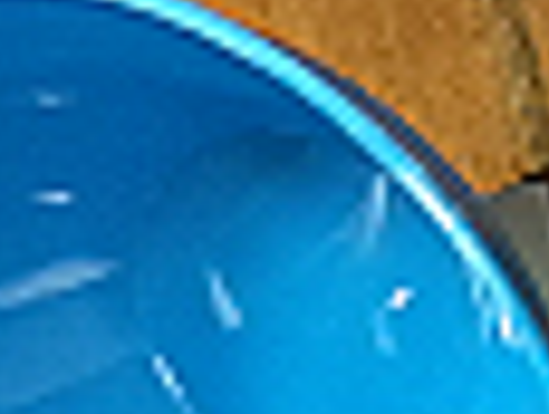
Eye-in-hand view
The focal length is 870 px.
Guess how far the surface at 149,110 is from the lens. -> I'd estimate 18.3 centimeters.
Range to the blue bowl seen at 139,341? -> Around 21.1 centimeters.
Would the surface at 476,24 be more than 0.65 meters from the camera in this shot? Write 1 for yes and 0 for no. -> 1
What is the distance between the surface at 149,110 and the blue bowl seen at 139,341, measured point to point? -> roughly 5.8 centimeters
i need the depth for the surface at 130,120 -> Somewhere near 18.6 centimeters.
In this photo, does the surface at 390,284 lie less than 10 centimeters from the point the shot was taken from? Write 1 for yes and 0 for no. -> 0
